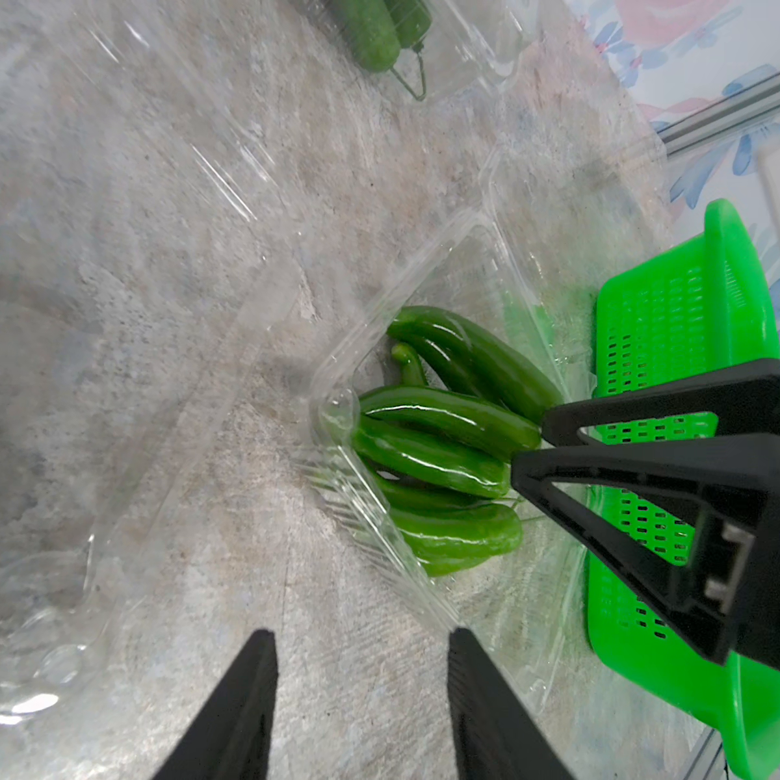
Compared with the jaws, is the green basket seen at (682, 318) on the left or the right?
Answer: Right for the green basket seen at (682, 318).
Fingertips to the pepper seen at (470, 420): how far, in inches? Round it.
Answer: Close to 4 inches.
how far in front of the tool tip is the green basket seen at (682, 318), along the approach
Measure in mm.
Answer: Roughly 242 millimetres ahead of the tips.
